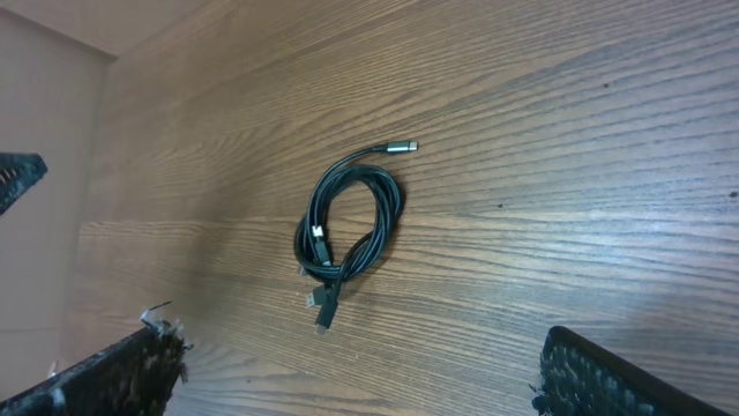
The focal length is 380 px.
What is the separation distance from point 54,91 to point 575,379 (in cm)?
108.2

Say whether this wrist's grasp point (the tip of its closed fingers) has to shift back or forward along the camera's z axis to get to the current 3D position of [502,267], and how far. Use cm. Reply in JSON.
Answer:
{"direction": "forward", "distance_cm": 19.1}

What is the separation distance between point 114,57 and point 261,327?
793 millimetres

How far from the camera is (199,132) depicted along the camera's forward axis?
58.8cm

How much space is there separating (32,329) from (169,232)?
478 millimetres

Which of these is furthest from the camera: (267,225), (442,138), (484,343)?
(267,225)

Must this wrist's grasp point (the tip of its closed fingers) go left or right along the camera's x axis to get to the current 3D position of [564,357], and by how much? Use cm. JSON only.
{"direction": "right", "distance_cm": 4.6}

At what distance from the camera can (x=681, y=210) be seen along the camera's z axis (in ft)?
0.75

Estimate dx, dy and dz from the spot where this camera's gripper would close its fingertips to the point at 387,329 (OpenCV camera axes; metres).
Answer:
(0.019, 0.077, 0.243)

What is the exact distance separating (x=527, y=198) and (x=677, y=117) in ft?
0.34

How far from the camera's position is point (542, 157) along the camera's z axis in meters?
0.28

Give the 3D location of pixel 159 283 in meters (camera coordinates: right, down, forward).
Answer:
(-0.327, 0.123, 0.590)

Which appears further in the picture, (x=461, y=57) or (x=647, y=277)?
(x=461, y=57)

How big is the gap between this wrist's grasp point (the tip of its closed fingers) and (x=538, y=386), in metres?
0.22

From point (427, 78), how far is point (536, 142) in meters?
0.12

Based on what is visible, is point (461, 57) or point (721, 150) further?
point (461, 57)

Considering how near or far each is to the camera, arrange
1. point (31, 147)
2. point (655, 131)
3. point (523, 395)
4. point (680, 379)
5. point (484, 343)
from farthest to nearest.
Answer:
point (31, 147) > point (484, 343) > point (523, 395) > point (655, 131) > point (680, 379)

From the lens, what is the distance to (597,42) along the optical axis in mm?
270

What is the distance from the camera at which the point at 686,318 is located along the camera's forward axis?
22.0 cm

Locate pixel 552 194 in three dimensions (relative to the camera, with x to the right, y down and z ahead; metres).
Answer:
(0.136, -0.008, 0.273)

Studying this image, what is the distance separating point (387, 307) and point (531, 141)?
0.612 ft

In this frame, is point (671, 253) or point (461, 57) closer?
point (671, 253)

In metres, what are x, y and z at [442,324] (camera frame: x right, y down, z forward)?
(0.063, 0.097, 0.307)

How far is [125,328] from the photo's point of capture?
0.64m

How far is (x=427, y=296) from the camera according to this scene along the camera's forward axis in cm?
31.9

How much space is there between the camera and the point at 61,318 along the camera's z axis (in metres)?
0.81

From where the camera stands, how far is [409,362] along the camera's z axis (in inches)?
12.59
